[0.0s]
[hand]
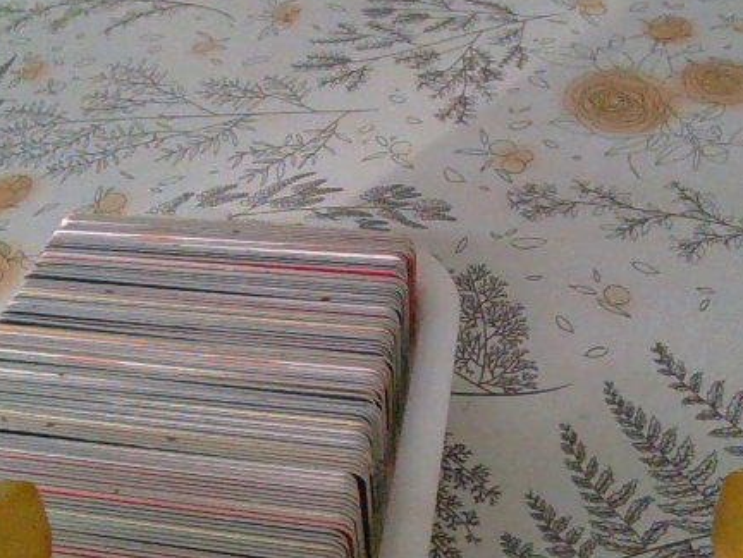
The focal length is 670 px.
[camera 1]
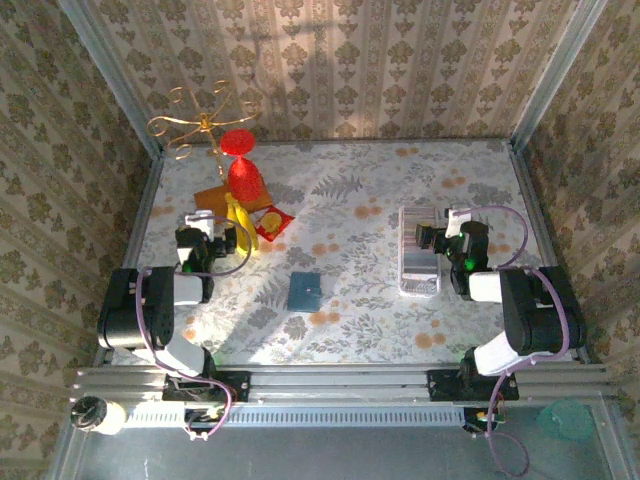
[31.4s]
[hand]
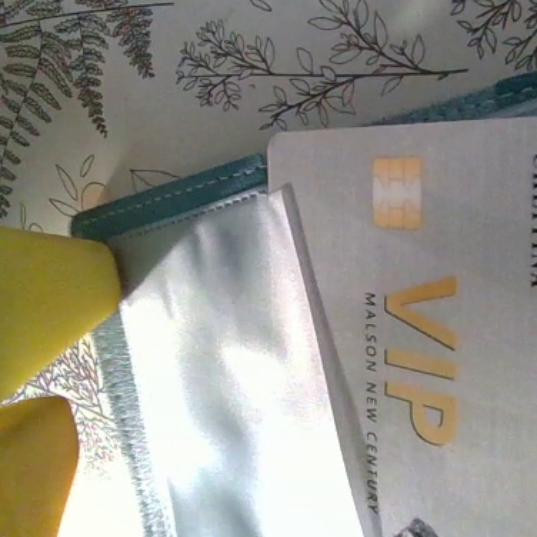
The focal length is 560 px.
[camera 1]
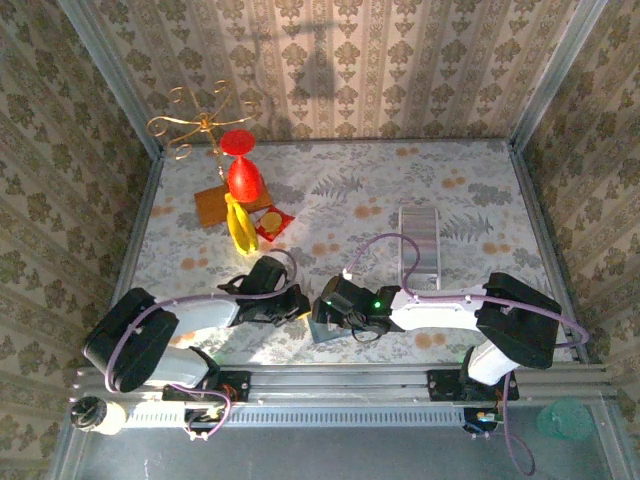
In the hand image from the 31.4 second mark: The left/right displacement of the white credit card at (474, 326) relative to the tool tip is 1.0in right.
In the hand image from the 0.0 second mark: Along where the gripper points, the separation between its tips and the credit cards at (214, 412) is 1.2in.
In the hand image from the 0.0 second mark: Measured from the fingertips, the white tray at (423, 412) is 1.7in away.
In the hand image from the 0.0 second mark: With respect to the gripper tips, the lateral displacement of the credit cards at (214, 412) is 1.2in left.
